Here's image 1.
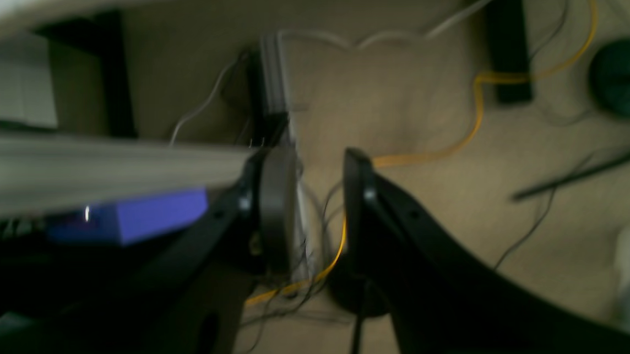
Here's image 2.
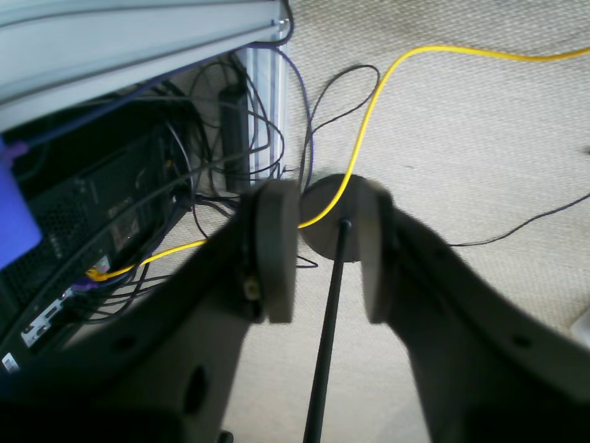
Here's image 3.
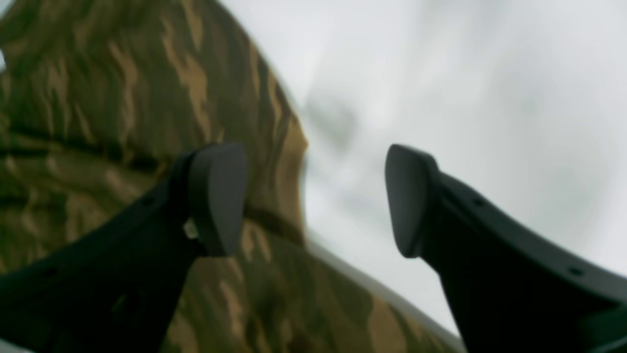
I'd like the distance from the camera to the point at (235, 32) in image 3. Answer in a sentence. The camera's distance to the point at (235, 32) in image 3 comes out to 220 mm.
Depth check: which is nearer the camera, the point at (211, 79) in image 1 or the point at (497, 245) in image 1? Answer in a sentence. Of the point at (211, 79) in image 1 and the point at (497, 245) in image 1, nearest the camera position is the point at (497, 245) in image 1.
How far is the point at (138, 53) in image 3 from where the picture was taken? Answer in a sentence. The distance from the camera to the point at (138, 53) in image 3 is 211 mm.
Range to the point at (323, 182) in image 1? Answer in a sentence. The z-distance from the camera to the point at (323, 182) in image 1 is 877 mm.
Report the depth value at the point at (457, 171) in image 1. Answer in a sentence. The camera is separated from the point at (457, 171) in image 1 by 800 mm.
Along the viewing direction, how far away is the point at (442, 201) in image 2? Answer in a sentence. The camera is separated from the point at (442, 201) in image 2 by 675 mm.
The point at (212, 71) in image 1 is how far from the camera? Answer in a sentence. The scene depth at the point at (212, 71) in image 1 is 906 mm.
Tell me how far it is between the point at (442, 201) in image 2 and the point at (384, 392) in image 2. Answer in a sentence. The 3D distance between the point at (442, 201) in image 2 and the point at (384, 392) in image 2 comes to 746 mm.
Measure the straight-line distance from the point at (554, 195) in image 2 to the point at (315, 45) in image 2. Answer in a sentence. The real-world distance between the point at (554, 195) in image 2 and the point at (315, 45) in image 2 is approximately 536 mm.
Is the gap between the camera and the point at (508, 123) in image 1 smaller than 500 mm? no
